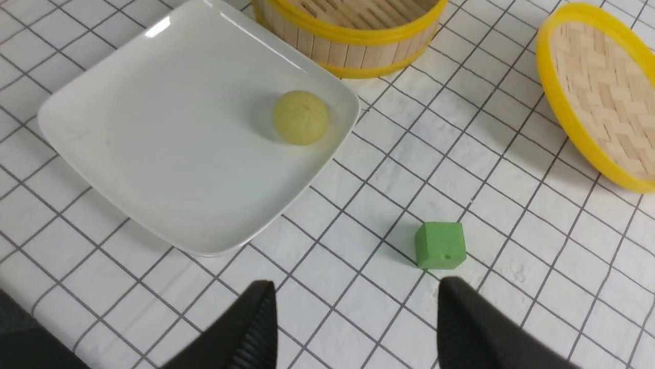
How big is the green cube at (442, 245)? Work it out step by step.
Actual size ≈ 4.3 cm
Opposite edges: (415, 245), (464, 245)
Apparent size = 464 − 415 = 49 px
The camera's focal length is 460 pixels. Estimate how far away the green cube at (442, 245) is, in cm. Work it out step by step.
Depth = focal length × actual size ÷ apparent size = 460 × 4.3 ÷ 49 = 40.4 cm
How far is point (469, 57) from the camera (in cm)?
55.4
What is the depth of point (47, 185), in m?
0.419
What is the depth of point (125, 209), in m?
0.408
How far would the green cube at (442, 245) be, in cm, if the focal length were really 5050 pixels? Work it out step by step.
Depth = focal length × actual size ÷ apparent size = 5050 × 4.3 ÷ 49 = 443.2 cm
